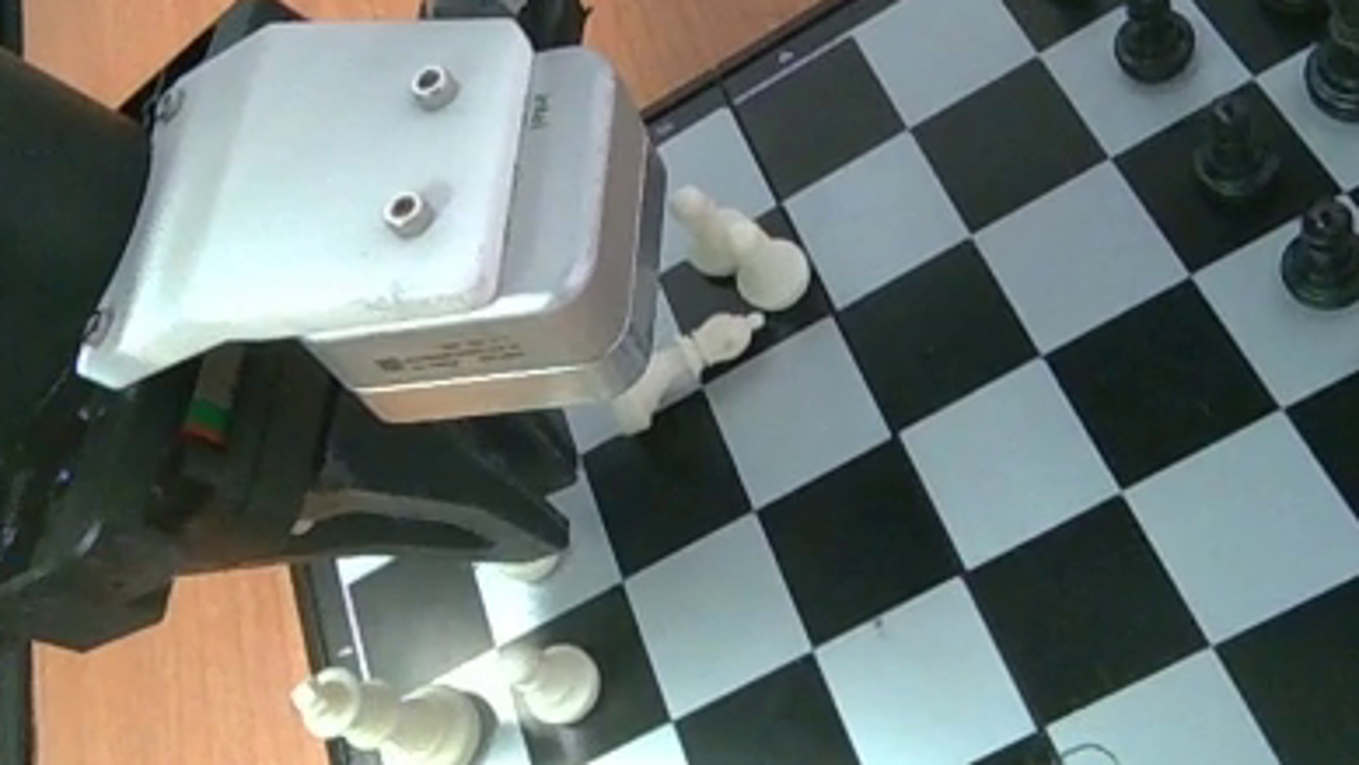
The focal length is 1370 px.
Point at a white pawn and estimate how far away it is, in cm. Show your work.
Position in the image: (550, 675)
Opposite edges: (508, 684), (599, 684)
Apparent span = 599 − 508 = 91 px
Physical span ≈ 1.8 cm
Depth = focal length × physical span / apparent span = 1370 × 1.8 / 91 = 27.1 cm
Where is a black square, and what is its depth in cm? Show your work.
Position in the image: (1158, 379)
Opposite edges: (1087, 424), (1233, 343)
Apparent span = √((1233 − 1087)² + (424 − 343)²) = 167 px
Physical span ≈ 3.0 cm
Depth = focal length × physical span / apparent span = 1370 × 3.0 / 167 = 24.6 cm
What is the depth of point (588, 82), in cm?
17.3
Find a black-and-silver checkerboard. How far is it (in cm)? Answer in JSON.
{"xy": [1049, 483], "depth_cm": 25.6}
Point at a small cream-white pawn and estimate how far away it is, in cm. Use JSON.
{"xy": [420, 724], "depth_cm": 27.2}
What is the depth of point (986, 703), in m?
0.24
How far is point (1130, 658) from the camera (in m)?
0.24
